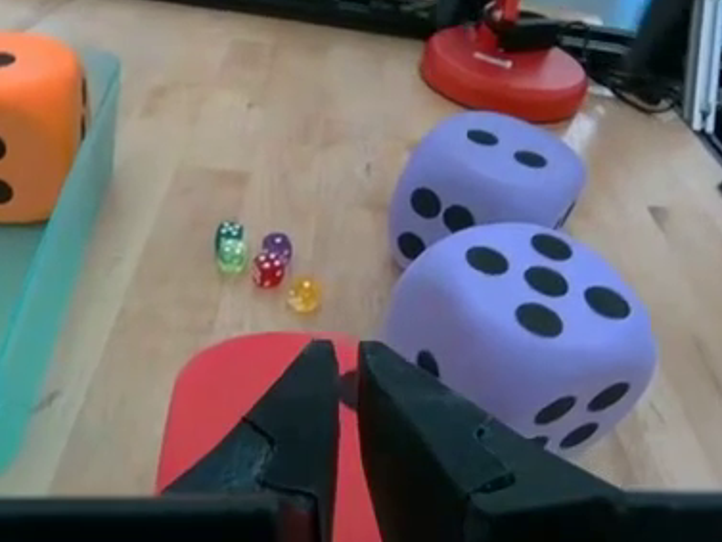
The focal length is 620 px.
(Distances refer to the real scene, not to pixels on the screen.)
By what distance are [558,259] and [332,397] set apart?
199 millimetres

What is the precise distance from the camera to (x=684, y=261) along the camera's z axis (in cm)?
42.4

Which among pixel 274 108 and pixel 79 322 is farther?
pixel 274 108

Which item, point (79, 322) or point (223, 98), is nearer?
point (79, 322)

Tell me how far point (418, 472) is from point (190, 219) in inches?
12.15

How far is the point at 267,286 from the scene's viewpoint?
330 mm

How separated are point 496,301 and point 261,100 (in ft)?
1.018

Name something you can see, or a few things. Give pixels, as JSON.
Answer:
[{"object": "red die", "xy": [248, 408]}]

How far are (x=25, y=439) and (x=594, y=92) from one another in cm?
56.1

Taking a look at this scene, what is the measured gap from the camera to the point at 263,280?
1.081 ft

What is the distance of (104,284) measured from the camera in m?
0.309

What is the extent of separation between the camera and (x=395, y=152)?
1.503ft

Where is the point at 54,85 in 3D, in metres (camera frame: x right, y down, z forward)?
(-0.154, -0.094, 0.294)

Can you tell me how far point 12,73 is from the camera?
0.286 metres

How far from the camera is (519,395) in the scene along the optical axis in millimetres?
224

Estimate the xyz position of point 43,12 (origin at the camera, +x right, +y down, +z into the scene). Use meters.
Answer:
(-0.289, -0.236, 0.528)

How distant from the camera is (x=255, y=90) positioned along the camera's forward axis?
488 mm
